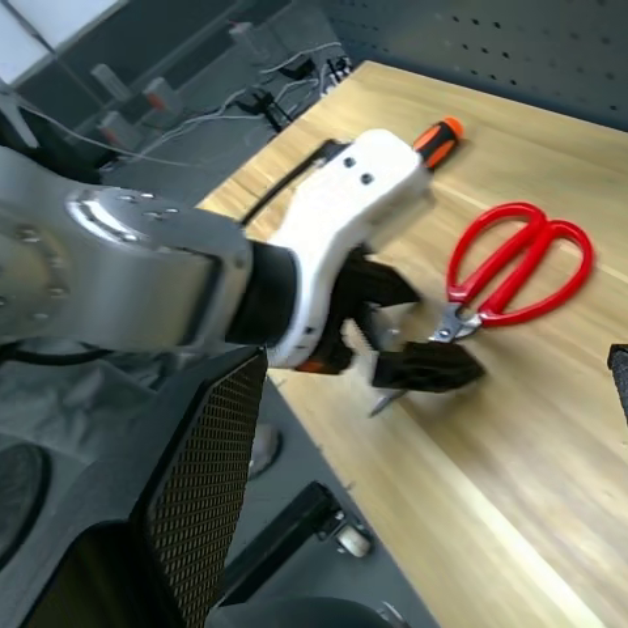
Quick check: width of the scissors at <539, 232> (mm)? Format: JSON
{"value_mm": 91}
How far off is the scissors at <539, 232> from whoever took this picture (mm)? Format: JSON
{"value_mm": 330}
